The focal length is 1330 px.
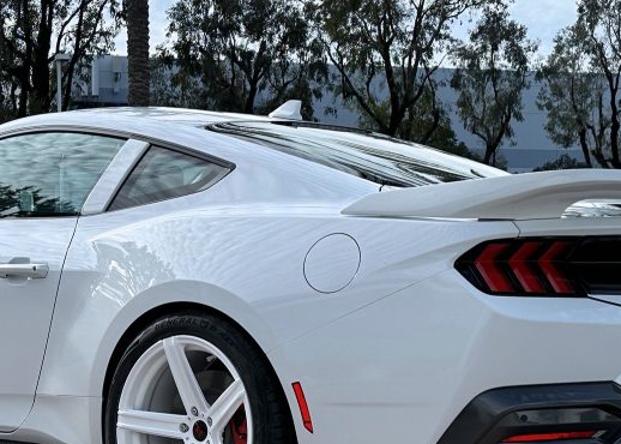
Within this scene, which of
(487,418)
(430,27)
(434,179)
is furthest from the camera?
(430,27)

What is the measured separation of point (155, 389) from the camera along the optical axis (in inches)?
171

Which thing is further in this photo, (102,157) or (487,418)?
(102,157)

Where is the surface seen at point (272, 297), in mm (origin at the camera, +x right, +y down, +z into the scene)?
(-113, 223, 3963)

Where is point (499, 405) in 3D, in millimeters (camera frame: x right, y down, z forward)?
(515, 500, 3667)

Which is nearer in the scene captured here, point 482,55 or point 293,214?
point 293,214

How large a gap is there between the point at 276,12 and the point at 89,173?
1641 inches

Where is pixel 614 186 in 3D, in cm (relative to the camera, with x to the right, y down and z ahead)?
(85, -10, 380)

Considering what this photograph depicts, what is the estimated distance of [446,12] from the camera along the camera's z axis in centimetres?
4309

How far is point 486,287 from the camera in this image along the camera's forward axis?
371 cm

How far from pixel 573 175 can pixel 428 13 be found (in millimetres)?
39839

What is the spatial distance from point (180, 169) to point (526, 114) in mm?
63870

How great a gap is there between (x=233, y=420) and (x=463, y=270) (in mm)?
958

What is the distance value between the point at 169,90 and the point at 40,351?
44877mm

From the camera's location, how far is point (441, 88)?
5486cm

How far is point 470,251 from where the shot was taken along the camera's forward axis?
12.3ft

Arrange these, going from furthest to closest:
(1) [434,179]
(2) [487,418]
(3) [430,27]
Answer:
1. (3) [430,27]
2. (1) [434,179]
3. (2) [487,418]

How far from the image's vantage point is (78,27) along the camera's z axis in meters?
42.4

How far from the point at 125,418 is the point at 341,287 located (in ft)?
3.08

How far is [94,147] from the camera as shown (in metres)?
4.85

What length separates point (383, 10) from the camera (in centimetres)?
4234

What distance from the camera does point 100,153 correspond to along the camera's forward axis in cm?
482

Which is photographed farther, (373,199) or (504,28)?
(504,28)
